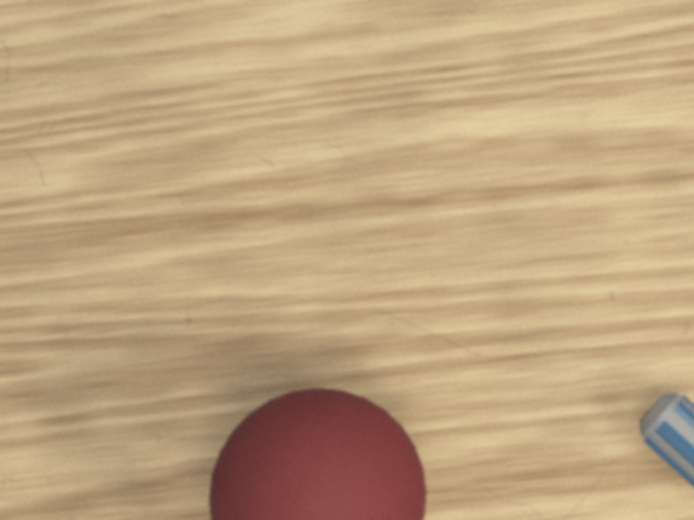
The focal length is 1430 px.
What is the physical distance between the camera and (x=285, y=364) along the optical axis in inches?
19.20

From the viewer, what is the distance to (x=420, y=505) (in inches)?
17.16

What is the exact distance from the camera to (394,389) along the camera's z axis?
48.3 cm

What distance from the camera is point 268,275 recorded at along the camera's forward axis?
1.614ft

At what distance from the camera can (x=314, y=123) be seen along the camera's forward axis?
1.630 feet

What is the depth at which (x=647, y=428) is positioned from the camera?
0.457 metres

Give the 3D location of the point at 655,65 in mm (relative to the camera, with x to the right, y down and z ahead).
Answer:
(107, -68, 487)

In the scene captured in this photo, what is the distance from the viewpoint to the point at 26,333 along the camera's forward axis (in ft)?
1.633

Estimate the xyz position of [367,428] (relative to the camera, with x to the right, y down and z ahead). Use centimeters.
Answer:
(0.6, 5.0, 42.9)

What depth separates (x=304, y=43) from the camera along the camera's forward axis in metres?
0.501

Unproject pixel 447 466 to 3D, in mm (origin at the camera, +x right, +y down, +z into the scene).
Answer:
(34, 69, 478)

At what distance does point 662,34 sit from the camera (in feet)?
1.603
